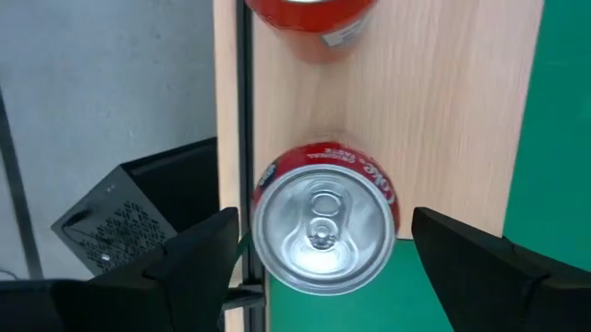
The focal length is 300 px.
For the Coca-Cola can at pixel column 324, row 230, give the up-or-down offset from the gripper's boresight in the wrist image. down: 0.4 cm
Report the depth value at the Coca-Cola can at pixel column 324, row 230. 11.1 cm
